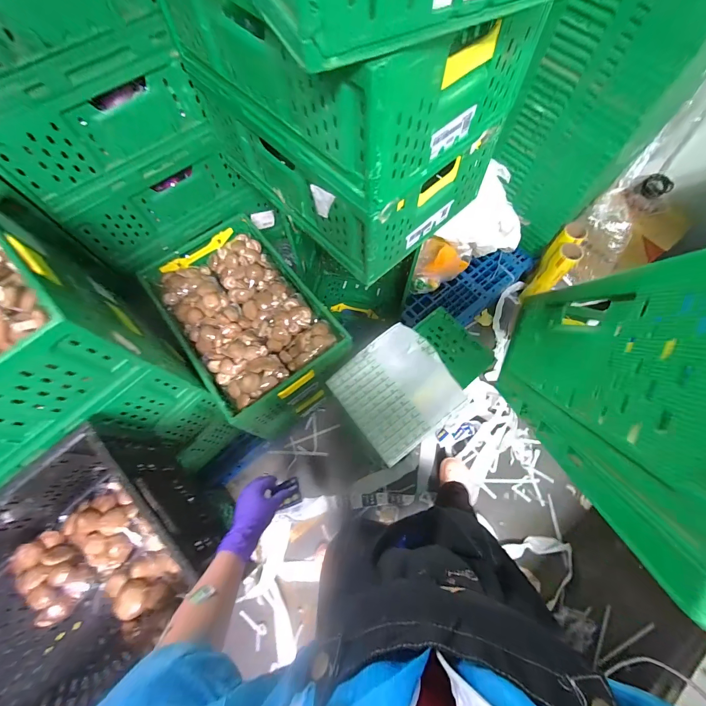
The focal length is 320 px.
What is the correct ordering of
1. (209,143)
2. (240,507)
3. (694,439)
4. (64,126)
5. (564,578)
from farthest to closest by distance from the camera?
(564,578), (209,143), (64,126), (240,507), (694,439)

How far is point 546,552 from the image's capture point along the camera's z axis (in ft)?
3.46

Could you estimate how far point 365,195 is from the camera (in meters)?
0.52

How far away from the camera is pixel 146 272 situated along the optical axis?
1.01m

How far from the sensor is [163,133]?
0.79 metres

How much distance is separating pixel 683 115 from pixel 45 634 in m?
2.16

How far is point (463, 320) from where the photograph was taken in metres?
1.39

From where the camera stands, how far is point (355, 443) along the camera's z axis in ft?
3.92

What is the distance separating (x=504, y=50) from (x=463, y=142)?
0.415 ft

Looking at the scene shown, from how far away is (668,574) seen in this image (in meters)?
0.18

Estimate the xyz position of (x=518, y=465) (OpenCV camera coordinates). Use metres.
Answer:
(0.615, 0.419, 1.171)

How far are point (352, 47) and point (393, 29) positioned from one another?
4.8cm

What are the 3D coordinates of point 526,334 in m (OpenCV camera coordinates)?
(0.320, -0.033, 0.585)

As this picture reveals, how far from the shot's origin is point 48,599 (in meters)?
0.63

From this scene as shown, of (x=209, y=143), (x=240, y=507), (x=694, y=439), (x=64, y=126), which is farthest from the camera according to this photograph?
(x=209, y=143)

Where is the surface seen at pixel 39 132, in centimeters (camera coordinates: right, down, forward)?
(-62.2, -43.7, 65.0)

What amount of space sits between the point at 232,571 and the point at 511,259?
1419 mm

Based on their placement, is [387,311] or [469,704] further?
[387,311]

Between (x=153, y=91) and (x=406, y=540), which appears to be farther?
(x=153, y=91)

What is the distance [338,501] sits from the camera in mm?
1192

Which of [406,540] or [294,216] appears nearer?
[406,540]

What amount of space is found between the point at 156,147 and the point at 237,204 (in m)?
0.26

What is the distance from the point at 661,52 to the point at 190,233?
1.35 metres
